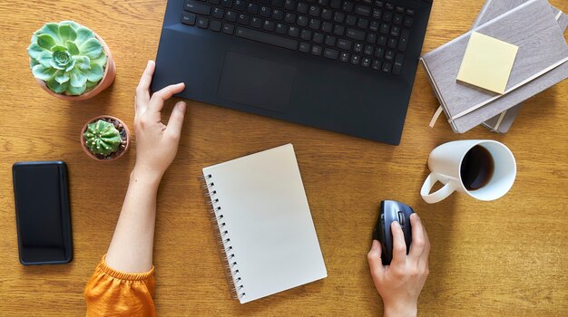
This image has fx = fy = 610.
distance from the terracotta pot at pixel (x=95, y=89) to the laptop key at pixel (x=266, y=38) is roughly 24.2 cm
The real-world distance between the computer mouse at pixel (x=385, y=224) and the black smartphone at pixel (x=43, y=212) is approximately 48.7 cm.
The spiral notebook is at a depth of 88.5 cm.
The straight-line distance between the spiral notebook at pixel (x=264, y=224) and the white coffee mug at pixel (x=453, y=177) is 27.5 cm.
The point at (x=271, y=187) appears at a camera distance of 88.4 cm.
